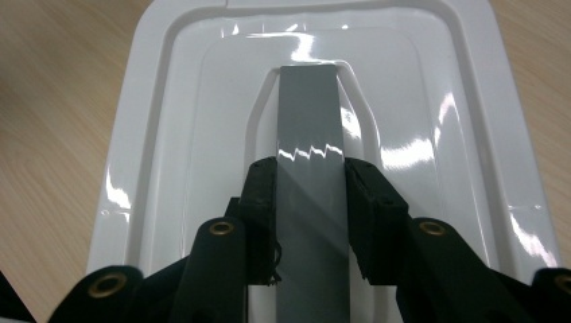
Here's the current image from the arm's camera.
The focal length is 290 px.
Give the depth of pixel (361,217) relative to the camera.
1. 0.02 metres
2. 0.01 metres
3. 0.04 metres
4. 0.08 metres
4. 0.08 metres
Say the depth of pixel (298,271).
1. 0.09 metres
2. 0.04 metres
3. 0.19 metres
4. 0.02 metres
1. 0.09 metres
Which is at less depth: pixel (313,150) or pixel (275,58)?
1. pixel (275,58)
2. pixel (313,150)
2. pixel (313,150)
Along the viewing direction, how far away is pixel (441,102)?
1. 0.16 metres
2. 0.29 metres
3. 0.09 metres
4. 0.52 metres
1. 0.16 metres
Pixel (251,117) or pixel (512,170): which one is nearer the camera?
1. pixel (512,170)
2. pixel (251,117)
1. pixel (512,170)
